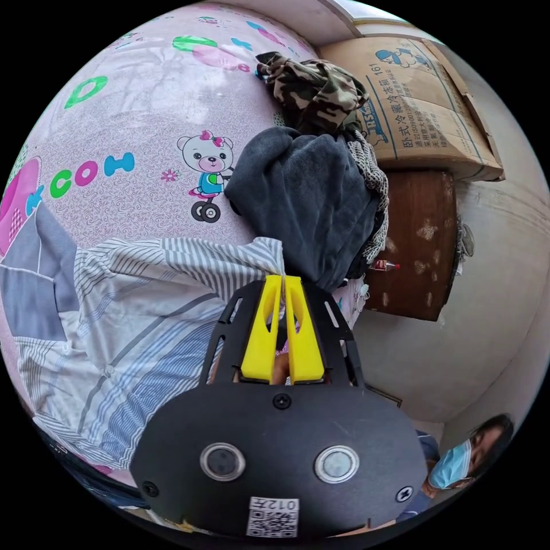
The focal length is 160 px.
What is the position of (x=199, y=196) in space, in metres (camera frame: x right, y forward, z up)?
(-0.130, 0.233, 0.138)

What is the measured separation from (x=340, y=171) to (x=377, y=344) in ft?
8.079

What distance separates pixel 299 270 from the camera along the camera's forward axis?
377mm

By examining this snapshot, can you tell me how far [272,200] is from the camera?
295mm

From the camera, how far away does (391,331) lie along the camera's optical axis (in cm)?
180.5

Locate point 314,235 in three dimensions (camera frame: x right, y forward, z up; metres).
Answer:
(0.098, 0.409, 0.114)

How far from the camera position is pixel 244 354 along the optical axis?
70 mm

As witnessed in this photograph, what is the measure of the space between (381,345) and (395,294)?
4.658 feet

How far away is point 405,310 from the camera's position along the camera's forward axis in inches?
40.64

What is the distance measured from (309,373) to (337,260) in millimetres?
475

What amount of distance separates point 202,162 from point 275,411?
1.083 feet

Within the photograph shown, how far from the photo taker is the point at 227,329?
0.261 ft

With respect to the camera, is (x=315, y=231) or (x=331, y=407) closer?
(x=331, y=407)

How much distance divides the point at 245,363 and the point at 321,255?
432 mm

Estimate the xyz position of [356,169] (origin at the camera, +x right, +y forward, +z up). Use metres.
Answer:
(0.250, 0.400, 0.343)

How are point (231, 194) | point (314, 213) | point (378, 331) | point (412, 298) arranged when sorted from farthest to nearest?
1. point (378, 331)
2. point (412, 298)
3. point (314, 213)
4. point (231, 194)

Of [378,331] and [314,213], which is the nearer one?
[314,213]

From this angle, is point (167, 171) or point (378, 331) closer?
point (167, 171)

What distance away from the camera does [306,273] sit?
1.290 feet

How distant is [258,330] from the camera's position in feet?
0.265

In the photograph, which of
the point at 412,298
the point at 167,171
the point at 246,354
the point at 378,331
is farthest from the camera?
the point at 378,331

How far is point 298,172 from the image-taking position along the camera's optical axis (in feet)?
1.047

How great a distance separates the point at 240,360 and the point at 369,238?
2.206 ft
